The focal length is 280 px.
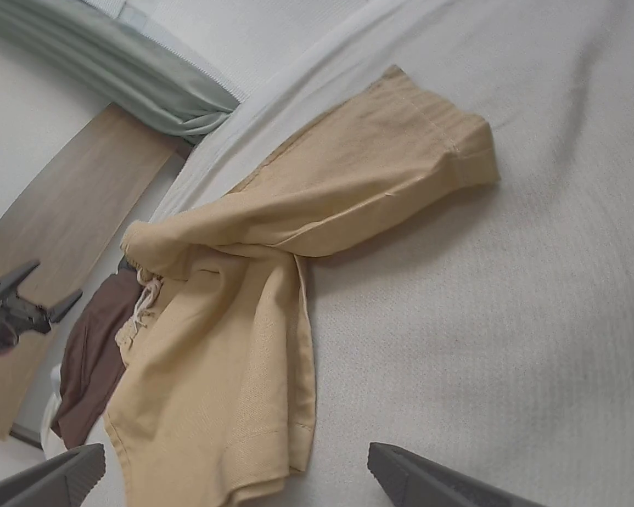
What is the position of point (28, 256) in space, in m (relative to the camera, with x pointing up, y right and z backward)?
(0.035, -0.927, -0.627)

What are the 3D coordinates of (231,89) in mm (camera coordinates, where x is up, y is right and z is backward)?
(770, -351, -1212)

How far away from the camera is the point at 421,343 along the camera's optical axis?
113mm

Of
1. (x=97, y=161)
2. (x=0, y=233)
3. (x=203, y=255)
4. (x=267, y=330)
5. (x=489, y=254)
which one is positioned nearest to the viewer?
(x=489, y=254)

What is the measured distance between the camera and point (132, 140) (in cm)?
107.3

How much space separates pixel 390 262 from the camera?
0.489 feet

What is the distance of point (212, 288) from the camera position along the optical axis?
0.226 meters

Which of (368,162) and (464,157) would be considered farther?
(368,162)

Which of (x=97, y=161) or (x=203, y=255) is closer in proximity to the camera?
(x=203, y=255)

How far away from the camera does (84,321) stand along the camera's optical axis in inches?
16.69

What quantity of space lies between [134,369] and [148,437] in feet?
0.203

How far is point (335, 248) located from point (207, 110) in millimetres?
1300

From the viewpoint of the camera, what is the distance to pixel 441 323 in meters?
0.113

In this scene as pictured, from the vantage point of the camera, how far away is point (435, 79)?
0.732 feet

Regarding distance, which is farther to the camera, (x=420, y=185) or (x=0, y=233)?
(x=0, y=233)

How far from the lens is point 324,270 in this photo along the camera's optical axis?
0.177 metres

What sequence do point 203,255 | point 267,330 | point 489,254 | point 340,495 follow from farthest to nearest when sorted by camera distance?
point 203,255, point 267,330, point 489,254, point 340,495

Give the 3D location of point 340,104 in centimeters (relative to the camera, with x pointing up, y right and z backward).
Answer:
(16.8, 3.2, -31.9)

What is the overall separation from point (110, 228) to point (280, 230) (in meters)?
1.035

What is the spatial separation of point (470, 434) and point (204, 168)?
0.825 meters

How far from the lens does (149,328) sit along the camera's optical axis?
0.319m

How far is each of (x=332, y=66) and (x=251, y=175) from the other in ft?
0.896

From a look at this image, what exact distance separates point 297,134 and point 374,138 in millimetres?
166
